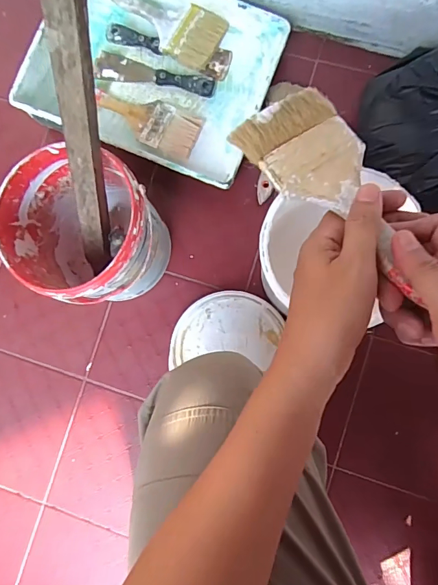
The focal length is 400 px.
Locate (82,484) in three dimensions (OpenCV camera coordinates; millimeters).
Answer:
(-216, 304, 642)

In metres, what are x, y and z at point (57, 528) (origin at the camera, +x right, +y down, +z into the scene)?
(-0.256, 0.373, 0.642)

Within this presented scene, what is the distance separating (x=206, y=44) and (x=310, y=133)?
44.9 centimetres

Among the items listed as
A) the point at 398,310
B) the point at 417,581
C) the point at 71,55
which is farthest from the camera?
the point at 417,581

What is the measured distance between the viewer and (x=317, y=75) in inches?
26.29

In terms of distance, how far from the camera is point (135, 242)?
0.47 meters

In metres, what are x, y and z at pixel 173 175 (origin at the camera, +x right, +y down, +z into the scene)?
(-0.070, -0.179, 0.621)

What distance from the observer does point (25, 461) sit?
0.65 metres

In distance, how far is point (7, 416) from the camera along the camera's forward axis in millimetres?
652

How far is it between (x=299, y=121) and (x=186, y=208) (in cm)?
34.4

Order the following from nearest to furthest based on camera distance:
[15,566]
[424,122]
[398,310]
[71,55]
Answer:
[398,310], [71,55], [424,122], [15,566]

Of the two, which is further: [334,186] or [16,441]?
[16,441]

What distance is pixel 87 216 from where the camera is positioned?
519 millimetres

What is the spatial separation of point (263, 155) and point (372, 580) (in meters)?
0.61

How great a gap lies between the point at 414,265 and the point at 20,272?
1.414ft

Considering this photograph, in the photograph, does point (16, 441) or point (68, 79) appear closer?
point (68, 79)

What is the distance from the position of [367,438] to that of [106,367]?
0.41 metres

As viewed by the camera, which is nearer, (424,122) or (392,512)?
(424,122)

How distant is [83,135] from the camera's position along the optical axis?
43.1 centimetres

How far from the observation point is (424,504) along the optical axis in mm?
588

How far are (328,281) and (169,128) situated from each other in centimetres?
47.1

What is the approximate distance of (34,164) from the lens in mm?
492

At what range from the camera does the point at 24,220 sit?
1.761ft
